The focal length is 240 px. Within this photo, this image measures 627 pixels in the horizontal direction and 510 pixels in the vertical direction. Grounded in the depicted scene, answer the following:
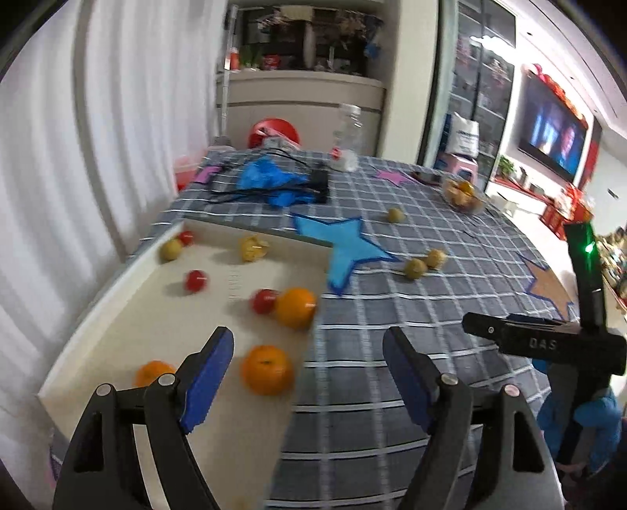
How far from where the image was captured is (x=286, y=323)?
0.202 metres

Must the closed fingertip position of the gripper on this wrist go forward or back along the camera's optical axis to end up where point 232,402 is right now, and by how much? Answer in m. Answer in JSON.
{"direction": "forward", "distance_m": 0.026}

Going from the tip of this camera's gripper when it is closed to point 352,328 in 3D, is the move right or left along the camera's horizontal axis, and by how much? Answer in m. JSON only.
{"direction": "right", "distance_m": 0.043}

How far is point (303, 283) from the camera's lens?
25.5 centimetres

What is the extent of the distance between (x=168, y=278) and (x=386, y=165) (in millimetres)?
605

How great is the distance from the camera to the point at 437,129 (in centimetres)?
129.3

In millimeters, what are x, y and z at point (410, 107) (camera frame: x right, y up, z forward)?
(663, 1033, 1201)

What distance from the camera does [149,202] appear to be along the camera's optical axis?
0.705m

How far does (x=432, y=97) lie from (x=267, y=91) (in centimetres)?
108.9

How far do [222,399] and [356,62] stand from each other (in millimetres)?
2385

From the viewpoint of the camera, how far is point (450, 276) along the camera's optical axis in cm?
28.4

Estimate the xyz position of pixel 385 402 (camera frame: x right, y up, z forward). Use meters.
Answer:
(0.063, -0.109, 0.167)

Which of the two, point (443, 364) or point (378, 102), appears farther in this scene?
point (378, 102)

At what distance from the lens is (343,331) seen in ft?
0.714

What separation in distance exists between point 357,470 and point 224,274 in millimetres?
230

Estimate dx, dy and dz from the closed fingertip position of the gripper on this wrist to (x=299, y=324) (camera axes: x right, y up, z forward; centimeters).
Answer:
(-0.7, -1.2, 6.8)

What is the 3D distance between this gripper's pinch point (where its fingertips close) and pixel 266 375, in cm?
5.0

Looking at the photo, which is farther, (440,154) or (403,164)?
(440,154)

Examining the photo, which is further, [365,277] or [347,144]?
[347,144]

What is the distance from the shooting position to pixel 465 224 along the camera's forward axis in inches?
15.68

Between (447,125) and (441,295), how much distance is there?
5.755 feet

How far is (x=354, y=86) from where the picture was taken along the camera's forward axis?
48.08 inches

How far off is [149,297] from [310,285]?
178 millimetres

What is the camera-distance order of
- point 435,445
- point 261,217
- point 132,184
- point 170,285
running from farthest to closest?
point 132,184 → point 261,217 → point 170,285 → point 435,445

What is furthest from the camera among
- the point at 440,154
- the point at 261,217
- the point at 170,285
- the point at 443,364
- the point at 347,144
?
the point at 440,154

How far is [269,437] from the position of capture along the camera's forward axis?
0.140 meters

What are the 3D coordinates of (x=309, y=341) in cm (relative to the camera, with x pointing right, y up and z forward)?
(0.1, -6.5, 20.5)
